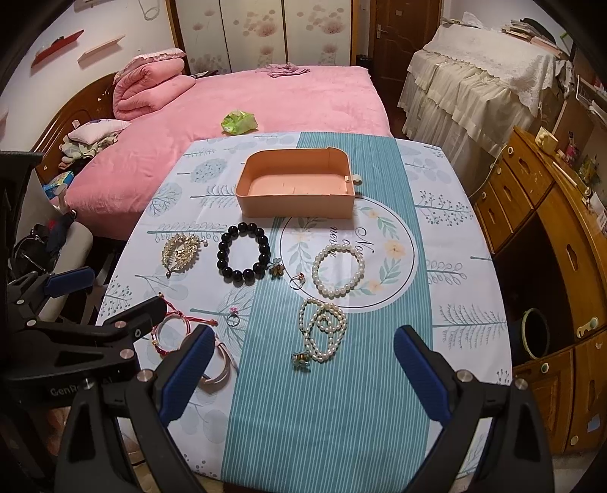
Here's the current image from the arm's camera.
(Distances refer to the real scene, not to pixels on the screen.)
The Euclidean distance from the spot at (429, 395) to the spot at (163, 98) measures 2065 millimeters.
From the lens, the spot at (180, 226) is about 363 millimeters away.
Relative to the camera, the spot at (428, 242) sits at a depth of 323 millimeters.
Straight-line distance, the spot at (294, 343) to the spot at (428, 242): 247 millimeters.
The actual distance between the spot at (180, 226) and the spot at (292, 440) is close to 366 millimeters.
